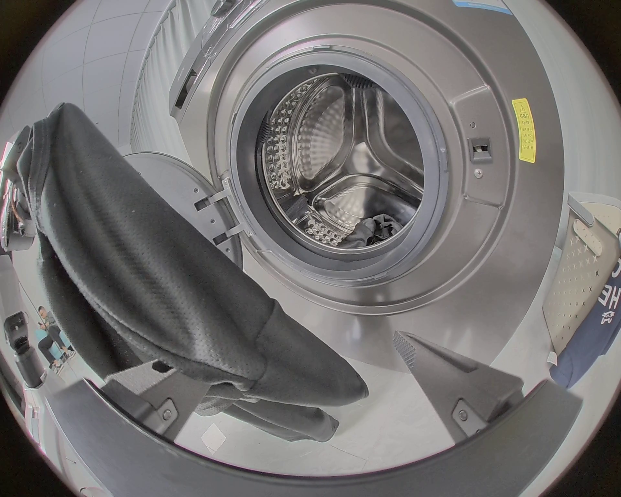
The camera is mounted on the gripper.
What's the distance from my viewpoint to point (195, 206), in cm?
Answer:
27.3 cm, roughly.
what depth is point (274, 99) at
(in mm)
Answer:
198 mm or so.
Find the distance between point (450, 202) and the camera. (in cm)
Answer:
About 13.0 cm.
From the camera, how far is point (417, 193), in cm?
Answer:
Approximately 38.2 cm.
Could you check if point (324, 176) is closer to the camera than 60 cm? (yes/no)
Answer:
Yes.
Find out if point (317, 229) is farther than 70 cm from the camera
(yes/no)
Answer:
No.
